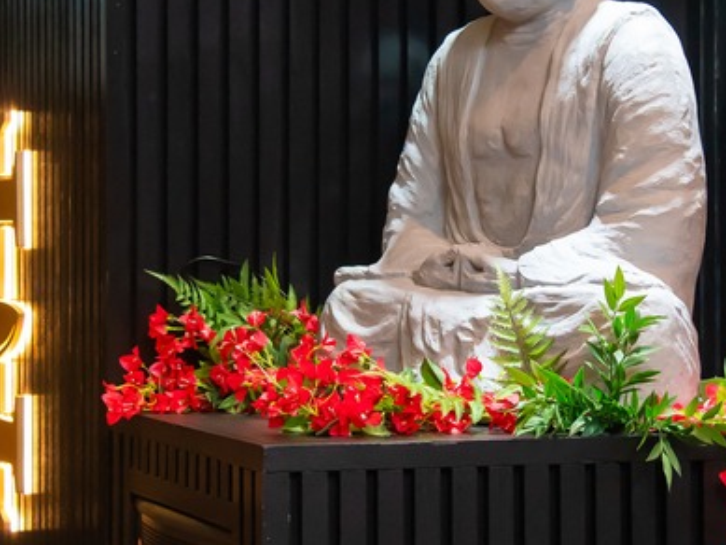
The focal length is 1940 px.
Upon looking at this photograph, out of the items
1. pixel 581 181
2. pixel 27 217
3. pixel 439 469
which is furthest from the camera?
pixel 27 217

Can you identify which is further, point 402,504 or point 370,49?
point 370,49

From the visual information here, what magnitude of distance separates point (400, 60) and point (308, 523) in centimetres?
139

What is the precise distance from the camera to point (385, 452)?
2.95m

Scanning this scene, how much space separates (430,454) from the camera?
2.96 metres

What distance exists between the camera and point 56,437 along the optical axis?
417cm

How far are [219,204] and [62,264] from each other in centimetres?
42

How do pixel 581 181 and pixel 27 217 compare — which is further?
pixel 27 217

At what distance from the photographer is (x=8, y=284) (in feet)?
14.4

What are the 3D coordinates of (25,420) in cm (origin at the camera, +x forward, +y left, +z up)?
(424, 73, -32)

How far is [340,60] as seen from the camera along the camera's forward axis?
13.1ft

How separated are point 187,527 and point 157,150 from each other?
2.75 ft

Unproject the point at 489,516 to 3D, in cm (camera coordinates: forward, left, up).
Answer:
(302, -20, -38)

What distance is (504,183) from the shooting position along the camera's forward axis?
3.69m

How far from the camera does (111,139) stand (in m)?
3.78

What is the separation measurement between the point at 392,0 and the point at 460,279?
77cm

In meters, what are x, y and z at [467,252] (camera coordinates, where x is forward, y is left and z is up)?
(3.55, -0.19, 0.04)

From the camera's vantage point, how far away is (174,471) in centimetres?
342

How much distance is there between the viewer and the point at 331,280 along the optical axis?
3.99 meters

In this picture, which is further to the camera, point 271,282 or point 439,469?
point 271,282

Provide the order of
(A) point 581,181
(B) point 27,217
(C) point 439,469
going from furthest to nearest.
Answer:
(B) point 27,217 > (A) point 581,181 > (C) point 439,469

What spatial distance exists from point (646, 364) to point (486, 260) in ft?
1.45

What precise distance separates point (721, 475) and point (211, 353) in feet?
3.38
